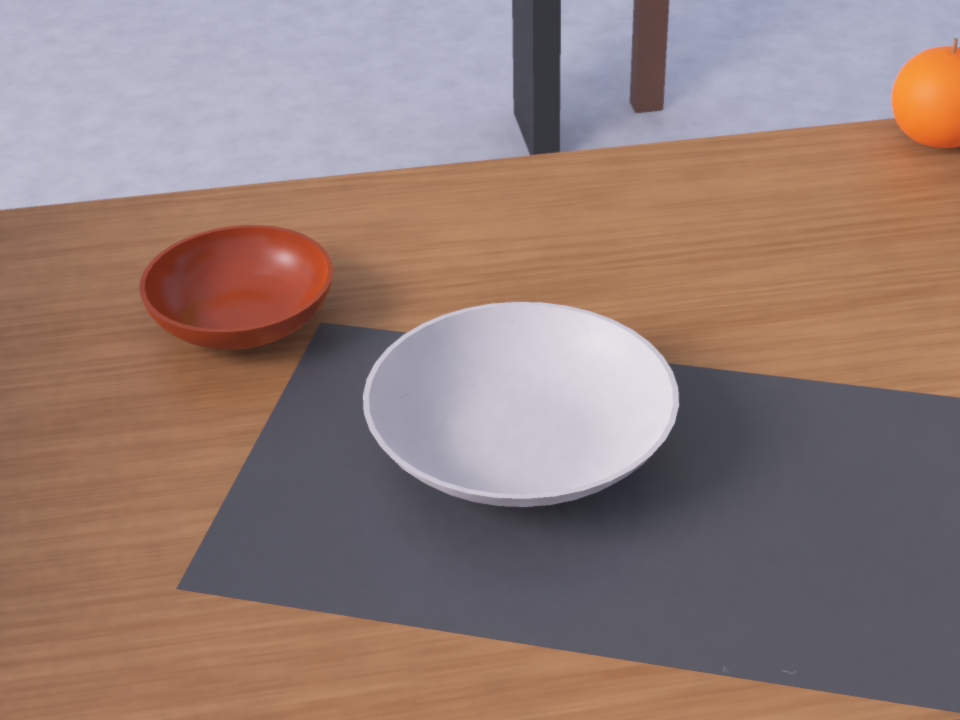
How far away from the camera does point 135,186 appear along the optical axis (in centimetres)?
281.0

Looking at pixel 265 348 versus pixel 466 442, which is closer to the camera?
pixel 466 442

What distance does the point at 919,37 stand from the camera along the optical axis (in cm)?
324.7

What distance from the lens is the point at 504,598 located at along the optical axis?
68.9 centimetres

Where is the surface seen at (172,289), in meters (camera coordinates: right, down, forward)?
(-0.184, -0.042, 0.879)

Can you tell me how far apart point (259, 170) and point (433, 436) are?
2148 millimetres

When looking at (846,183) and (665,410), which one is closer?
(665,410)

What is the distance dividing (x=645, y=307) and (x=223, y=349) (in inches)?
9.80

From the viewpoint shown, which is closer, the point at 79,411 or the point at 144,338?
the point at 79,411

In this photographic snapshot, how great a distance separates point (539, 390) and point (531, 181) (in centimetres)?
23.4

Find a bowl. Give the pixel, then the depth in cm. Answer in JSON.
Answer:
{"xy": [237, 285], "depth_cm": 89.7}

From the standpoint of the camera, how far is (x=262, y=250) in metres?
0.903

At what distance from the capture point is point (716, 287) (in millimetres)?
890

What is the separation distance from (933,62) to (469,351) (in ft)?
1.321

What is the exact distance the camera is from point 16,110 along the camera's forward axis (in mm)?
3074

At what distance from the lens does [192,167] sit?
286.3 centimetres

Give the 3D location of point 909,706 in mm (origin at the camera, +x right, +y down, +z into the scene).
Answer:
(185, 149, 633)

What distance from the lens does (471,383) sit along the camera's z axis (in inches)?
31.85
